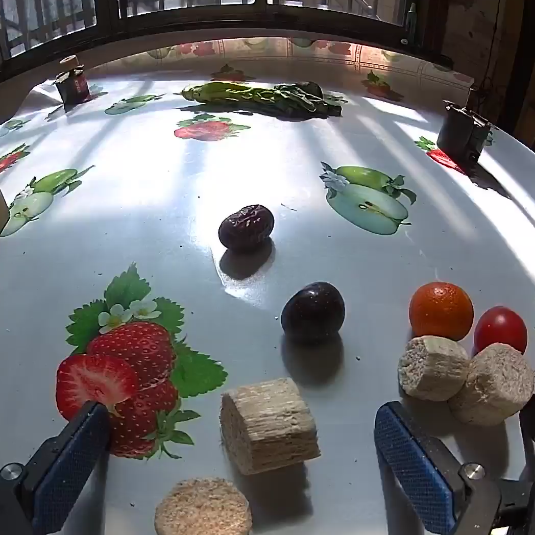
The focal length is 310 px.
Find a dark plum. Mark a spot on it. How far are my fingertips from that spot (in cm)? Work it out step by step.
Where the fingertips would meet: at (242, 393), depth ≈ 13.1 cm
Dark plum: at (312, 312), depth ≈ 11.7 cm
Forward = object depth − fingertip depth = 11.7 − 13.1 = -1.4 cm
Right of the fingertips ≈ 2.6 cm
Down from the fingertips ≈ -3.4 cm
Straight-line distance = √(forward² + right² + down²) = √((-1.4)² + 2.6² + (-3.4)²) = 4.5 cm
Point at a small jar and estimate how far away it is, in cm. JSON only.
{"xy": [71, 83], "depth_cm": 39.0}
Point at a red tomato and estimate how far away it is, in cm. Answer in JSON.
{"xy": [499, 330], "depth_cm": 10.6}
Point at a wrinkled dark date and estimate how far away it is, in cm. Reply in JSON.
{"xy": [246, 226], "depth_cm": 14.8}
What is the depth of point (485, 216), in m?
0.197
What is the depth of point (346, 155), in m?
0.237
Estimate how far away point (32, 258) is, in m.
0.165
